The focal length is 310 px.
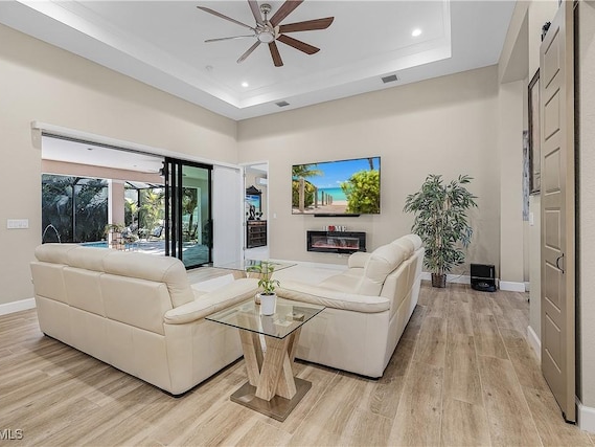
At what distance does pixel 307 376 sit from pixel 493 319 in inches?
94.5

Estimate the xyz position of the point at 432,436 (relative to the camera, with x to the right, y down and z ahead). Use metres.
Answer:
(0.72, 1.13, 1.67)

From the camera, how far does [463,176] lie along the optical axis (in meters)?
5.12

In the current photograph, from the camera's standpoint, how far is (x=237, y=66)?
17.5ft

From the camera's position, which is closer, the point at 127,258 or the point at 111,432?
the point at 111,432

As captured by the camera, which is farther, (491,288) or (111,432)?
(491,288)

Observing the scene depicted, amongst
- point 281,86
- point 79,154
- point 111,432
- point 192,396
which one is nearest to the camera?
point 111,432

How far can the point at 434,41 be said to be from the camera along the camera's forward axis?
474 cm

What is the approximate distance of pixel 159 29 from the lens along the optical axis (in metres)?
4.26

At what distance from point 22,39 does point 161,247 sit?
22.9ft

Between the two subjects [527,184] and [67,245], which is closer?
[67,245]

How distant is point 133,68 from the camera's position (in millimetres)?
4721

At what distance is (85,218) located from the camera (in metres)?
9.08

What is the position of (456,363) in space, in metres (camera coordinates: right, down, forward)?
(1.26, 1.11, 2.49)

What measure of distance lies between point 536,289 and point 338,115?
471 centimetres

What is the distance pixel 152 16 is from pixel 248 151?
142 inches

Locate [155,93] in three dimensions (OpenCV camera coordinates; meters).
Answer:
(-2.57, -2.33, 5.42)

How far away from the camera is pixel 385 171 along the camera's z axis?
5.82m

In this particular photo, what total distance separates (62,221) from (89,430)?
886cm

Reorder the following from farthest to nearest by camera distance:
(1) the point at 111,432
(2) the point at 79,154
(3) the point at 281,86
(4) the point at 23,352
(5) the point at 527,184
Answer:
(2) the point at 79,154, (3) the point at 281,86, (5) the point at 527,184, (4) the point at 23,352, (1) the point at 111,432

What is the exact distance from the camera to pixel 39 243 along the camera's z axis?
3928mm

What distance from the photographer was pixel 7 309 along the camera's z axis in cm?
360

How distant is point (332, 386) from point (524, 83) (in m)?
4.98
